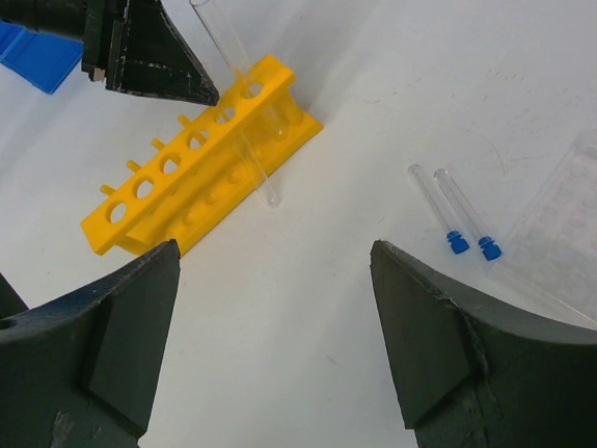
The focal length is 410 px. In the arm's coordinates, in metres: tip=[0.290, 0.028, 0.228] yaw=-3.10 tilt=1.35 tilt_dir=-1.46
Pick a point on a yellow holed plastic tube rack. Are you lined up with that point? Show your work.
Yellow holed plastic tube rack: pixel (163, 192)
Going straight down, the gripper lands at: (357, 331)
Error right in the image ≈ -0.148 m
Error up in the image ≈ 0.114 m
Image right, in the arm's axes = (cos(yaw), sin(yaw)) = (cos(-3.10), sin(-3.10)) = (-0.999, -0.042)
Image up, in the arm's axes = (-sin(yaw), cos(yaw)) = (0.042, -0.999)
Move = error right · image right + error up · image up = -0.148 · (-0.999, -0.042) + 0.114 · (0.042, -0.999) = (0.153, -0.108) m
Goal = tip + move = (0.290, 0.028) + (0.153, -0.108) = (0.443, -0.080) m
Distance to move = √(0.153² + (-0.108)²) = 0.187 m
Lined up (within 0.02 m)? 0.187 ≥ 0.02, so no
